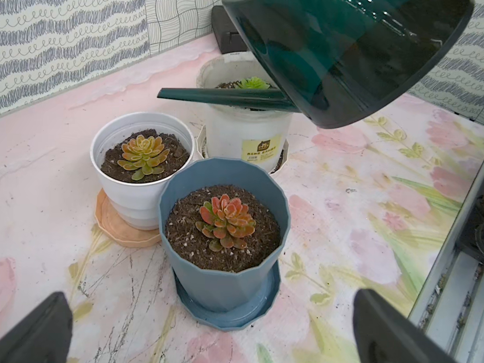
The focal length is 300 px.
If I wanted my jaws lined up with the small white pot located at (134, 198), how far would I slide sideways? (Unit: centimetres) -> Left by 9.1 cm.
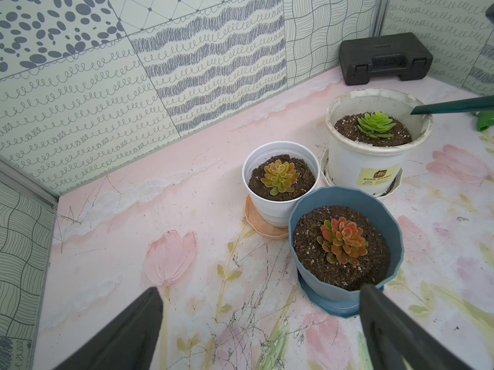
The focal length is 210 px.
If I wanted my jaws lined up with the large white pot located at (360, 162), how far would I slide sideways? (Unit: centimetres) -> Right by 16.9 cm.
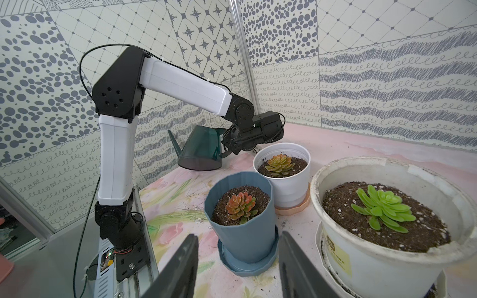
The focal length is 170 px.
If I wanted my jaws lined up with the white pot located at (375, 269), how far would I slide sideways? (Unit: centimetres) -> Right by 16.6 cm.
